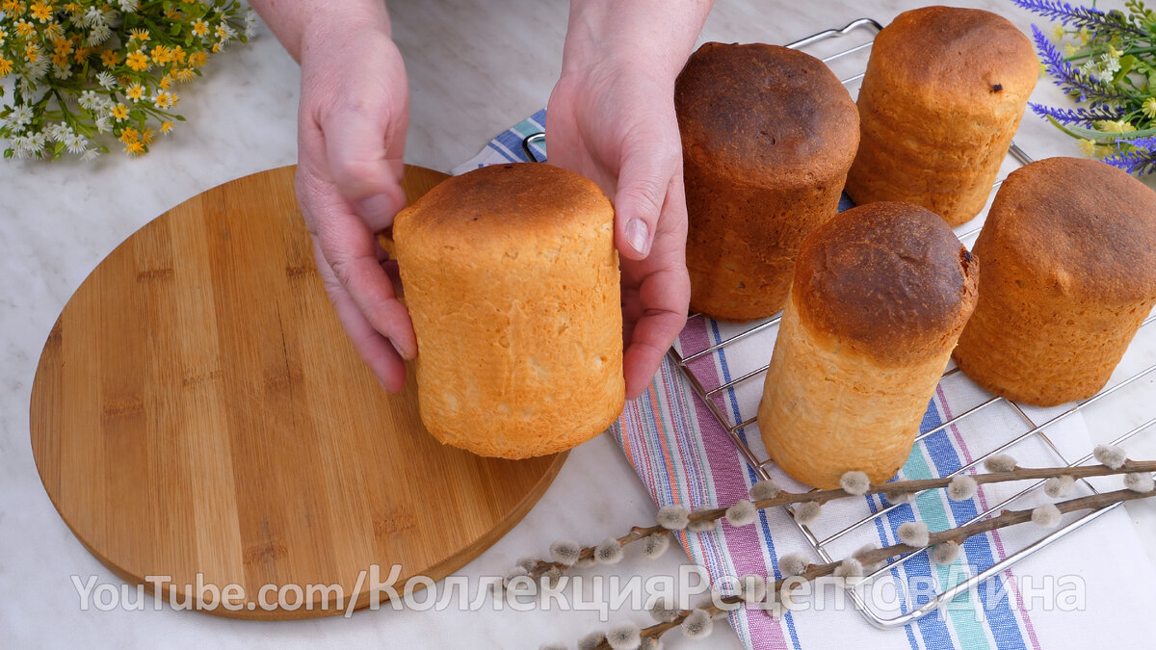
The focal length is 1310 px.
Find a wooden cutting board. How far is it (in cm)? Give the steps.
Position in the image: (248, 421)
Edges: (71, 300), (460, 564)
Apparent size = sqrt((460 - 71)^2 + (564 - 300)^2) = 470 px
True size ≈ 26.8 cm
Depth = focal length * true size / apparent size = 1310 * 26.8 / 470 = 74.7 cm
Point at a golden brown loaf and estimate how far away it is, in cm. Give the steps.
Position in the image: (513, 309)
Edges: (499, 166), (530, 455)
Apparent size = sqrt((530 - 499)^2 + (455 - 166)^2) = 291 px
True size ≈ 14.2 cm
Depth = focal length * true size / apparent size = 1310 * 14.2 / 291 = 63.9 cm
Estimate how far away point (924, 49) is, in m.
0.813
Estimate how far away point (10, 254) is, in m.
0.880
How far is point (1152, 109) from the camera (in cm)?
88.5
